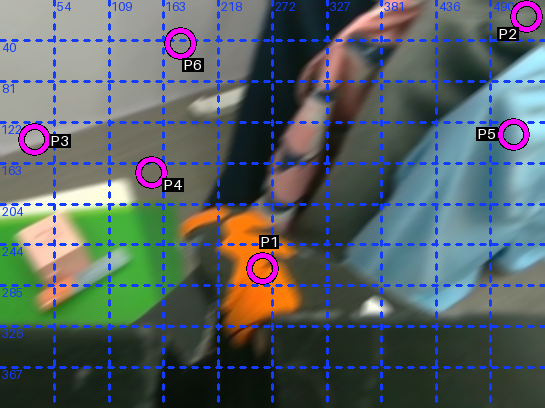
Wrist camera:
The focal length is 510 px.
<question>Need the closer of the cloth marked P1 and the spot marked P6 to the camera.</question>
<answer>Should be the cloth marked P1.</answer>
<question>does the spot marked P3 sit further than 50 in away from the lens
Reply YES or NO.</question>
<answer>NO.</answer>
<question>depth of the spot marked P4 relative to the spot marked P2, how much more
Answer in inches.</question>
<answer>Roughly 13.6 in farther from the camera.</answer>
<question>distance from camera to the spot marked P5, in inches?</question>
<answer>13.1 in or so.</answer>
